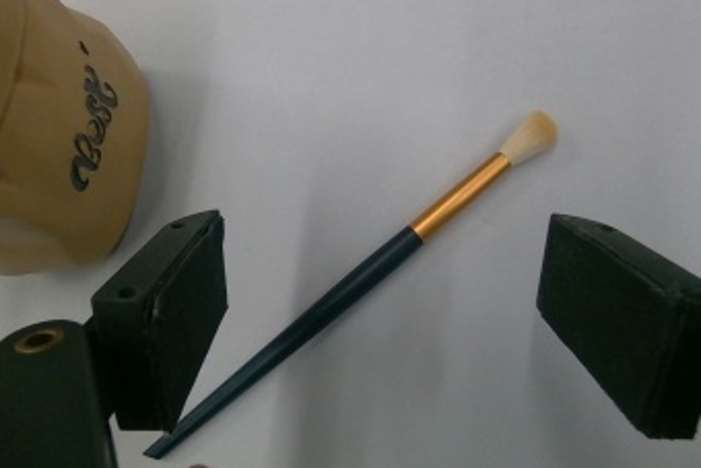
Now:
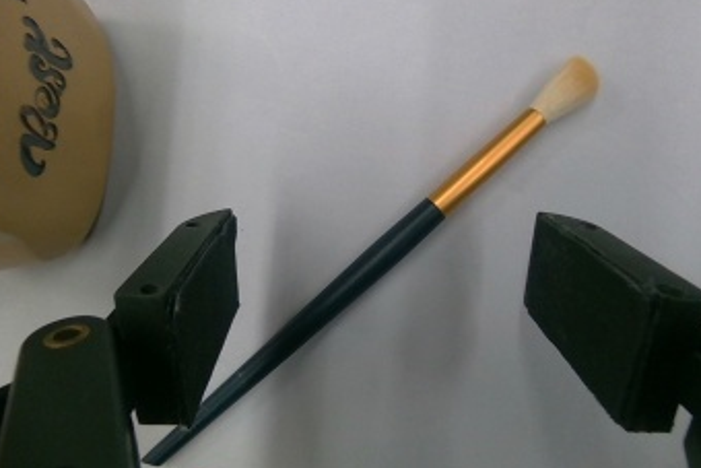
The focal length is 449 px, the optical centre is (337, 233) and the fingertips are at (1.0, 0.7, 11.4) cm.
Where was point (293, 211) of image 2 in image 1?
[295, 233]
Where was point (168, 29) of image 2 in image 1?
[196, 79]
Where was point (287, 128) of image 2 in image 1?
[291, 163]
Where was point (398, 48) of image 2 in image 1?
[387, 100]
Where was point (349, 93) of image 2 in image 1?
[345, 135]
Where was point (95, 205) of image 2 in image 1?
[123, 221]
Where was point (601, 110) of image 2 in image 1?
[560, 155]
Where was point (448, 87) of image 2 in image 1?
[429, 133]
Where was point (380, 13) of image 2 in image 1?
[372, 71]
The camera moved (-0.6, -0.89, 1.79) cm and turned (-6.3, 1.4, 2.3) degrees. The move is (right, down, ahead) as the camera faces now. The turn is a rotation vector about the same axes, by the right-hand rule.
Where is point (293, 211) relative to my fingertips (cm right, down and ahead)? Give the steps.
Same point in image 1: (295, 233)
Lens distortion: small
Corrected for the turn = (295, 233) rotated by (6.3, -1.4, -2.3) degrees = (283, 185)
Parallax in y = 185 - 211 = -26 px
Pixels from centre = 185 - 233 = -48 px
Depth = (focal length * move down - pixels from centre * move ahead) / parallax = (449 * (-0.89) - (-48) * 1.79) / (-26) = (-399.61 - (-85.92)) / (-26) = -313.69 / (-26) = 12.1 cm
Right of the camera = (x - centre x) * depth / focal length = (293 - 337) * 12.1 / 449 = -1.2 cm
Down from the camera = (y - centre y) * depth / focal length = (211 - 233) * 12.1 / 449 = -0.6 cm
From the fingertips = (right, down, depth) - fingertips = (-1.2, -0.6, 12.1) - (1.0, 0.7, 11.4) = (-2.2, -1.3, 0.7) cm
Between the fingers? maybe
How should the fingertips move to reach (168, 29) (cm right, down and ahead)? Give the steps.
Same point in image 1: (196, 79)
Lens distortion: small
Corrected for the turn = (196, 79) rotated by (6.3, -1.4, -2.3) degrees = (170, 26)
Parallax in y = 26 - 29 = -3 px, too small to triangulate
Depth by eye ≈ 13.2 cm
Right of the camera = (x - centre x) * depth / focal length = (168 - 337) * 13.2 / 449 = -5.0 cm
Down from the camera = (y - centre y) * depth / focal length = (29 - 233) * 13.2 / 449 = -6.0 cm
From the fingertips = (right, down, depth) - fingertips = (-5.0, -6.0, 13.2) - (1.0, 0.7, 11.4) = (-6.0, -6.7, 1.8) cm
Between the fingers? no
